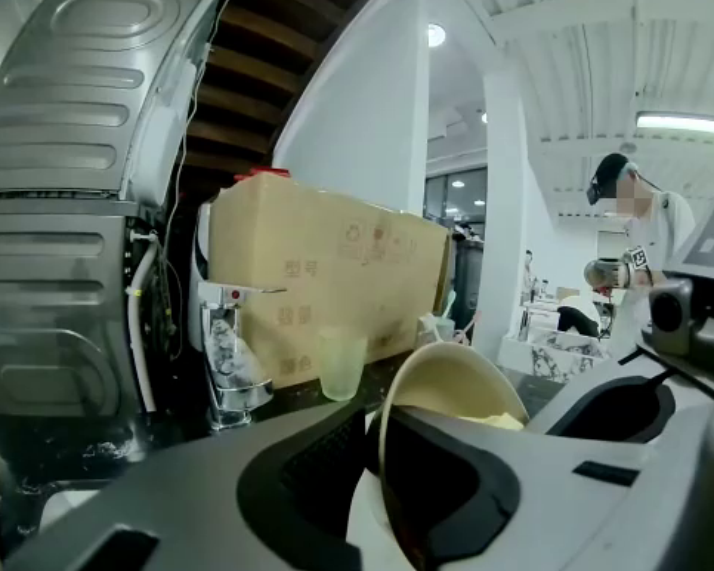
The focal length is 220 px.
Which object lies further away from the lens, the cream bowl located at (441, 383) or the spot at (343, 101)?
the spot at (343, 101)
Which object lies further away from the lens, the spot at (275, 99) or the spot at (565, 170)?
the spot at (565, 170)
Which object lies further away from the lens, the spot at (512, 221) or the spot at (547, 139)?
the spot at (547, 139)
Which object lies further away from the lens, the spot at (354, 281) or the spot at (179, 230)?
the spot at (179, 230)
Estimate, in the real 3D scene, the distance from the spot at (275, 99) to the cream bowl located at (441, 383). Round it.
1.9 m
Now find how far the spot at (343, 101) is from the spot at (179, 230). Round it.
1.4 m
